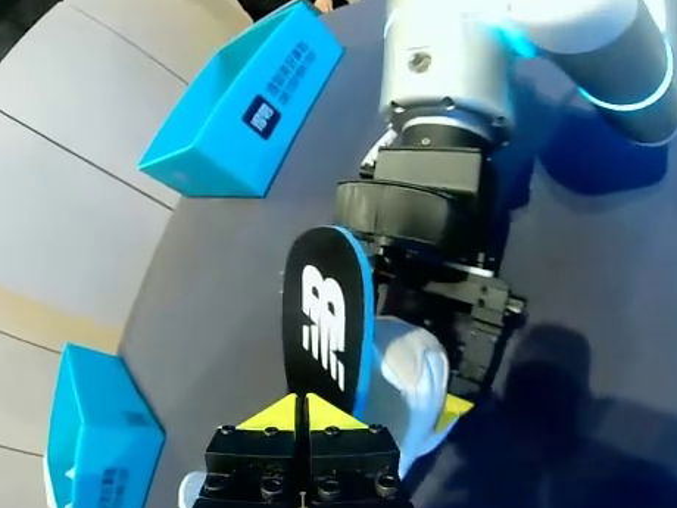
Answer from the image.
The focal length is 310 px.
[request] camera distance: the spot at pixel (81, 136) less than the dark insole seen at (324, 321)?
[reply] No.
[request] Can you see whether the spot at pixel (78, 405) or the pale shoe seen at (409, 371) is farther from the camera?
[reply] The spot at pixel (78, 405).
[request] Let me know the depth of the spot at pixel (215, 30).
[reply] 174.5 cm.
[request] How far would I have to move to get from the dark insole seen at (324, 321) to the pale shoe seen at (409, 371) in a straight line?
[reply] 5.2 cm.
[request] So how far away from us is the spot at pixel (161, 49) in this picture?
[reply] 146.6 cm.
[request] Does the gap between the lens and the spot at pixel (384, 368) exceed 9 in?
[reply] No.
